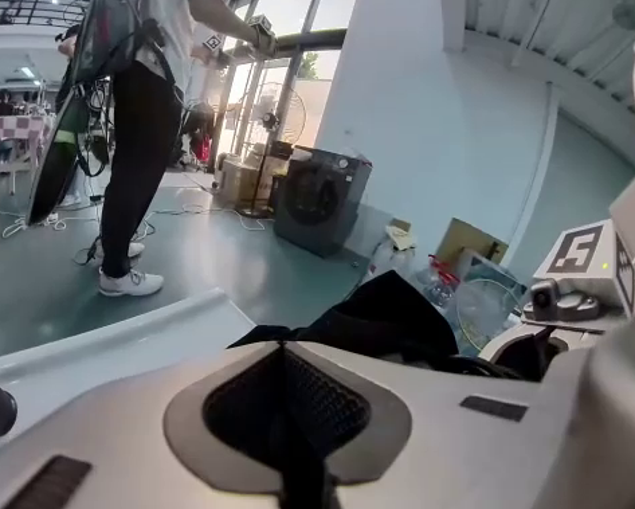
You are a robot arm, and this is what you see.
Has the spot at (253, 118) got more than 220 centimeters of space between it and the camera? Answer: Yes.
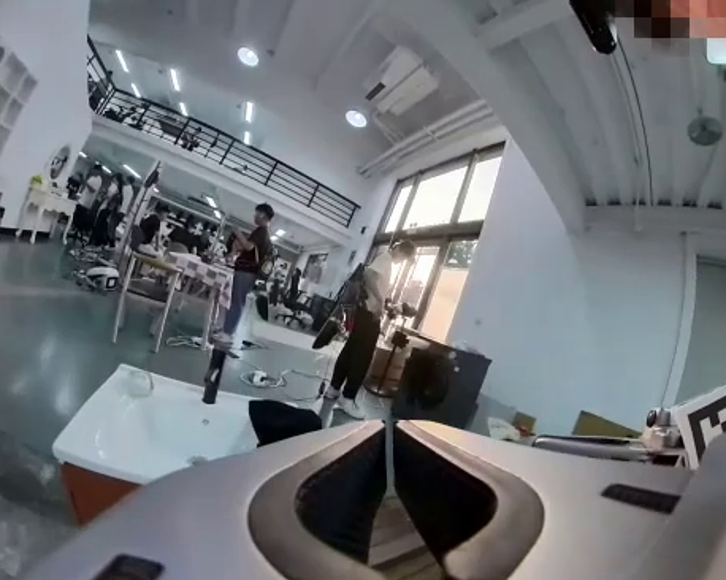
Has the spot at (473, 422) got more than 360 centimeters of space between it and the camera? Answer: No.
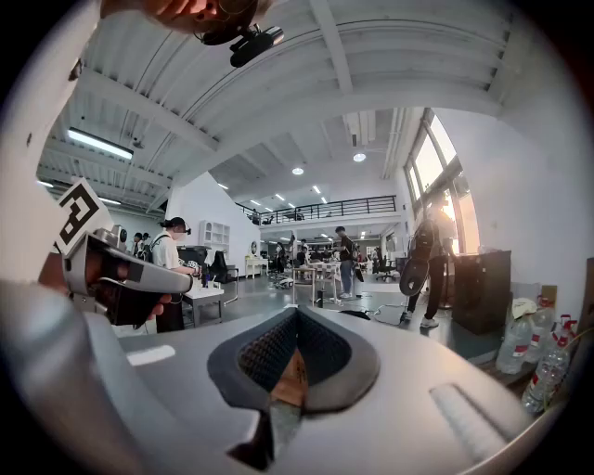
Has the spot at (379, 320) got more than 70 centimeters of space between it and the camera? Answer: Yes.
